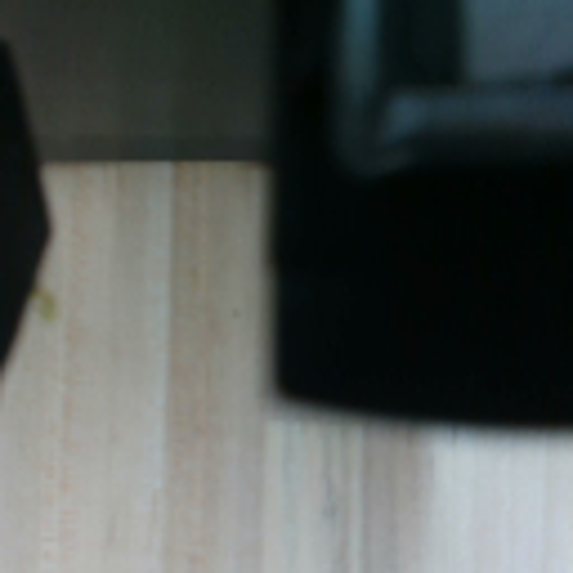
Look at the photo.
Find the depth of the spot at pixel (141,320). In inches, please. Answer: 7.1
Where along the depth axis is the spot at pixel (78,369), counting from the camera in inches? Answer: 7.1
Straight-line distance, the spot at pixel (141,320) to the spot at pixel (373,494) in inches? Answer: 3.4
